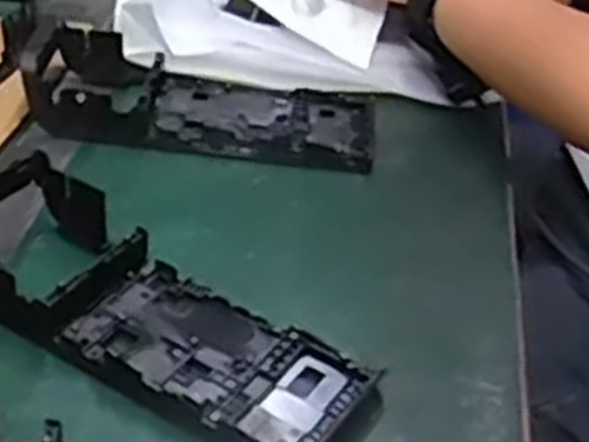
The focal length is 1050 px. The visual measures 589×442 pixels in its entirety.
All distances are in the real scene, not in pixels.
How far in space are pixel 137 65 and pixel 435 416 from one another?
328mm

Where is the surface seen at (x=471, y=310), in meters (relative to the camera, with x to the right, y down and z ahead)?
(0.092, 0.046, 0.560)

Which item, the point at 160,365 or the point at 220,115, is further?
the point at 220,115

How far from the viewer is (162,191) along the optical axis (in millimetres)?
607

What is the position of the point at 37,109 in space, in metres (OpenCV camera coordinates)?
(-0.156, -0.068, 0.629)

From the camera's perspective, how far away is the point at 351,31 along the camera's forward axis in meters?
0.757

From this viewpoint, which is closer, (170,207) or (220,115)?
(170,207)

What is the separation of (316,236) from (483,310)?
104 millimetres

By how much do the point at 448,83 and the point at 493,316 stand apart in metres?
0.218

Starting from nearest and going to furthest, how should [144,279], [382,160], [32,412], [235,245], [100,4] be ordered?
[32,412] → [144,279] → [235,245] → [382,160] → [100,4]

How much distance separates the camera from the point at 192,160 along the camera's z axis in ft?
2.063

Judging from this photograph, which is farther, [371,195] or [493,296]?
[371,195]

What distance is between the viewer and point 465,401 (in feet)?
1.631

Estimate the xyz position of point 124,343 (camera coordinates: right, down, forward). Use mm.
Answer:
(-79, 57, 490)

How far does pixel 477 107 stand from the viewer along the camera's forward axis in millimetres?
719

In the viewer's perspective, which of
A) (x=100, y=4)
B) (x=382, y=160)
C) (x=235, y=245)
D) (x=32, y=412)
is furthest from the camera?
(x=100, y=4)

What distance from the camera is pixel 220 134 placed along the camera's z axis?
2.099 ft

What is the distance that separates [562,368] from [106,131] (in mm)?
438

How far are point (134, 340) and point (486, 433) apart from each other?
0.165 m

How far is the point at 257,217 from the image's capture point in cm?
60.1

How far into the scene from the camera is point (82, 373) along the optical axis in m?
0.476

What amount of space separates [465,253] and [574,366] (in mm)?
307

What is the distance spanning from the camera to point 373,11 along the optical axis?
758 millimetres
